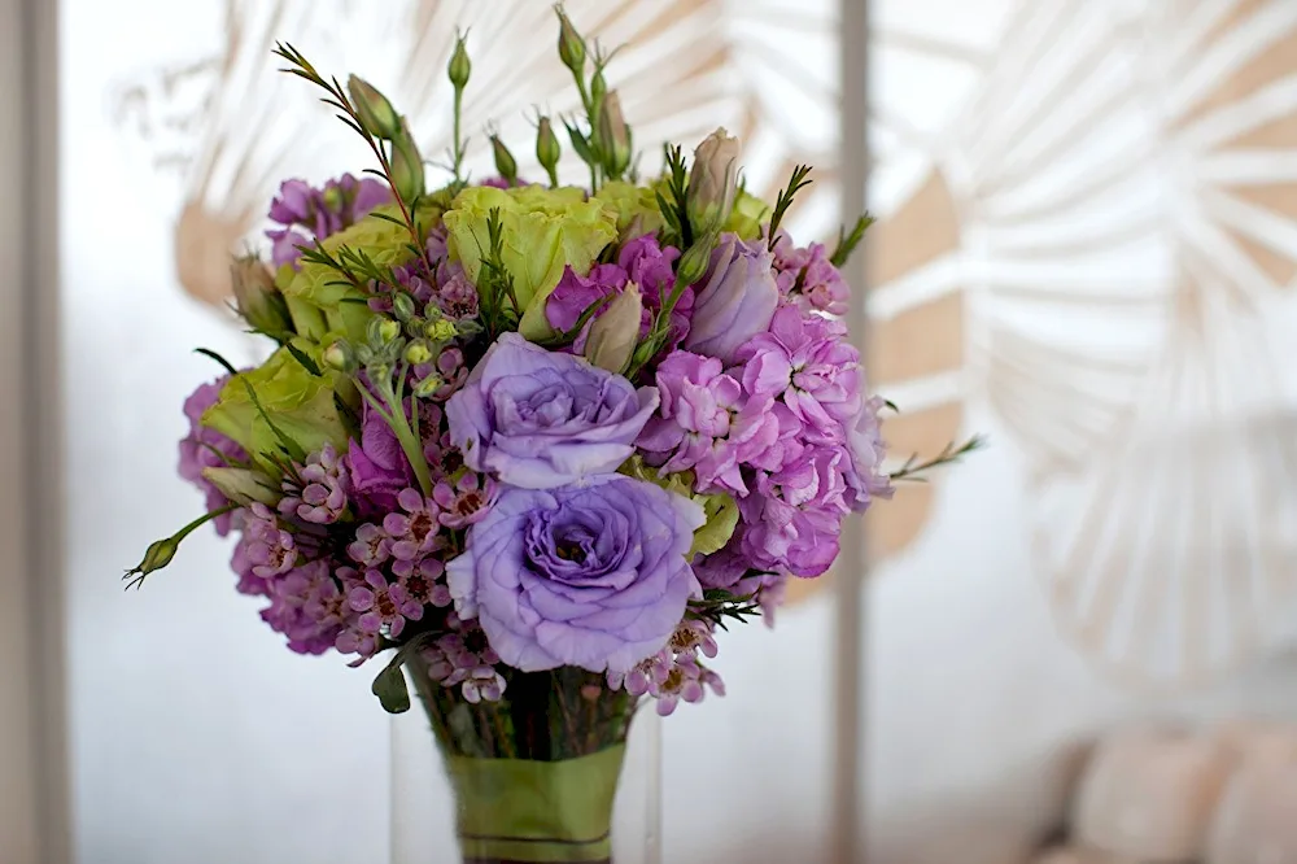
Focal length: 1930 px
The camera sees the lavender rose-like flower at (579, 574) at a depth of 0.561 m.
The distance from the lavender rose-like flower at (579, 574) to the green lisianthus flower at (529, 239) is 0.107 m.
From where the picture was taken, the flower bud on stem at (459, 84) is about 0.678 m away.
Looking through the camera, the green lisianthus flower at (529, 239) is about 0.592 m away.
